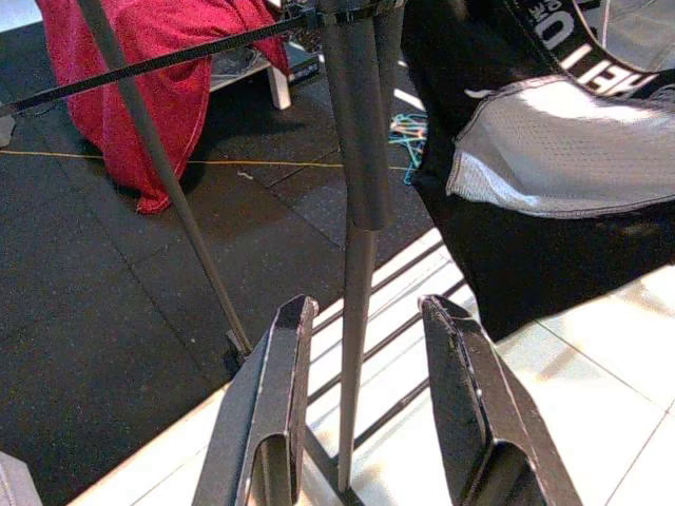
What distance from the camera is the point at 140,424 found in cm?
87.1

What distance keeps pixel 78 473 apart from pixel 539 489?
0.990 meters

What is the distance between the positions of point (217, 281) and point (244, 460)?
583 millimetres

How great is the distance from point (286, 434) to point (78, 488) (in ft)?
3.160

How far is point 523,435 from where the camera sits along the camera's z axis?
68 mm

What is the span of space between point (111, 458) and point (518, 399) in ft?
3.177

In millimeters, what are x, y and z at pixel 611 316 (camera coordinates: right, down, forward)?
(637, 154, 1001)

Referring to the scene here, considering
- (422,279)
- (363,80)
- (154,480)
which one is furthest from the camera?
(422,279)

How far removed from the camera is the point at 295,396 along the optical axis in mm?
77

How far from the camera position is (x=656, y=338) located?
3.139 feet

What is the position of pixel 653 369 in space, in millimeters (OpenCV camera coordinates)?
(669, 252, 908)

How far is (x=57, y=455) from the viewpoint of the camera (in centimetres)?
83.5

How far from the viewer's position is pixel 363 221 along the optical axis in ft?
0.638

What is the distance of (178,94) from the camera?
112.6cm

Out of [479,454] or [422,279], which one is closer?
[479,454]

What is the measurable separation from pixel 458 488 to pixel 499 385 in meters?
0.019

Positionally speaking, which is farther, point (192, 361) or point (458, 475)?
point (192, 361)

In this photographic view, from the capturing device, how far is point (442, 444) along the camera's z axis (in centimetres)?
8.5

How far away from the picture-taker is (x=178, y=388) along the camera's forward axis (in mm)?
921

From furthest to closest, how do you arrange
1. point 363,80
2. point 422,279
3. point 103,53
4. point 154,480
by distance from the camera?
point 422,279 > point 154,480 > point 103,53 > point 363,80

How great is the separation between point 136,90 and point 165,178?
108 millimetres

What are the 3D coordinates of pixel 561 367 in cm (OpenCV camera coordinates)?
(47.7, 25.0, 91.7)

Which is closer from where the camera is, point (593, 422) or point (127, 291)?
point (593, 422)
